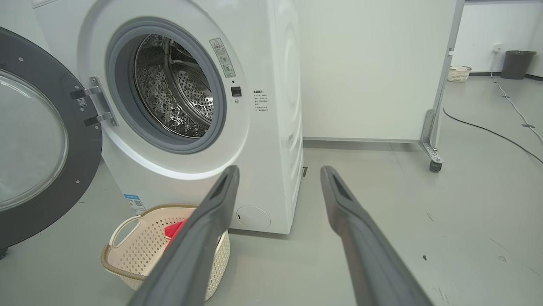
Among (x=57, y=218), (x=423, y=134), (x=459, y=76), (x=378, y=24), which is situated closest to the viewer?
(x=57, y=218)

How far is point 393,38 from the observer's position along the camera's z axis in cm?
75.9

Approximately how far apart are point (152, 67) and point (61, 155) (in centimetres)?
39.2

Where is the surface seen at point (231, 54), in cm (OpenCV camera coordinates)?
(-7.4, -21.9, 40.1)

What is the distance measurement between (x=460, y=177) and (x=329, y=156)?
544 millimetres

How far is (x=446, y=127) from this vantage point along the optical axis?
1.214 metres

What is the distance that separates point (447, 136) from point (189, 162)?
1347 millimetres

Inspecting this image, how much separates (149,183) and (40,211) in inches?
9.80

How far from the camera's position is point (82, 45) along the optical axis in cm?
47.0

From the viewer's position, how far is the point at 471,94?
1.683 meters

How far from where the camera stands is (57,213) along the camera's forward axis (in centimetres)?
47.0

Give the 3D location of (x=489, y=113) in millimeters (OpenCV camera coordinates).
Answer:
(1487, -356, 1311)

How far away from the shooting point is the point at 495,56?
6.748 feet

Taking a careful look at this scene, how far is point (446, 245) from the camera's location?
56.0 cm

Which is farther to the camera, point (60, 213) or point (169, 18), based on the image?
point (60, 213)

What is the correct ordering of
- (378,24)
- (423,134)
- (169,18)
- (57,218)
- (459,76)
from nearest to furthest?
(169,18), (57,218), (378,24), (423,134), (459,76)

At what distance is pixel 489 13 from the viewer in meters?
1.891

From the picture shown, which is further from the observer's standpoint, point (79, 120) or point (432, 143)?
point (432, 143)

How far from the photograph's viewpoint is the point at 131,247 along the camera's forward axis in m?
0.558

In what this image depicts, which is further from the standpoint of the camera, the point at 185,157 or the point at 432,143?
the point at 432,143

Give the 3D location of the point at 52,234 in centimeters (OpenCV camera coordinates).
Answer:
(-84.2, 26.4, 76.0)

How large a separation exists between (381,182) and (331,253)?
42.3 centimetres

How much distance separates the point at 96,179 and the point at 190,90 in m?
0.785
